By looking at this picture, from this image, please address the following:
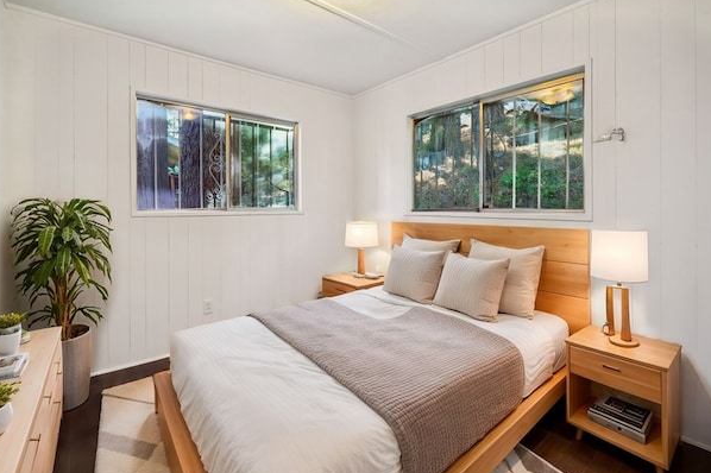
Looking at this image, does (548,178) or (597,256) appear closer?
(597,256)

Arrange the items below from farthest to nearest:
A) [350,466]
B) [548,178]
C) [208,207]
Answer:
[208,207] → [548,178] → [350,466]

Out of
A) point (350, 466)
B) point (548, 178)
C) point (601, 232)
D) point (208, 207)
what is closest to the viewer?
point (350, 466)

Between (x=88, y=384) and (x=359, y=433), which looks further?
(x=88, y=384)

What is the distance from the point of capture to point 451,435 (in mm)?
1410

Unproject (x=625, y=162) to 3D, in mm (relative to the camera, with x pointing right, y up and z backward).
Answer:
(1682, 463, -2224)

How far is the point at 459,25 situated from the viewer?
2628 mm

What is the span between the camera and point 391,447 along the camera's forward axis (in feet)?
4.00

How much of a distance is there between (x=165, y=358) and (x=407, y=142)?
306cm

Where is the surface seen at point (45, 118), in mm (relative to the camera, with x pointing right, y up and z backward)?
(-2205, 841, -2423)

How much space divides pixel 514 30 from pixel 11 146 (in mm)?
3667

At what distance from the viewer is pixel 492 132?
9.94 feet

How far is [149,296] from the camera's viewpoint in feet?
9.52

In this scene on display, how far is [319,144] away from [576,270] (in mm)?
2790

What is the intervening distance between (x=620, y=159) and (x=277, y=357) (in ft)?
7.82

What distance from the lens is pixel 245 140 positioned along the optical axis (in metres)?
3.56

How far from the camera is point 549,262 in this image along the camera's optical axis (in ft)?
8.31

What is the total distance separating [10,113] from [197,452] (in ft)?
8.30

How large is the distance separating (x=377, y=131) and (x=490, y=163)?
1.38 m

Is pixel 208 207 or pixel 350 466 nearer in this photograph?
pixel 350 466

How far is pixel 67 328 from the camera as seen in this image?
7.58 feet

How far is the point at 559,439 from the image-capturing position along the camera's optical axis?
6.70 feet

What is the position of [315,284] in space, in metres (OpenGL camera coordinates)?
(-0.46, -0.56, -4.01)
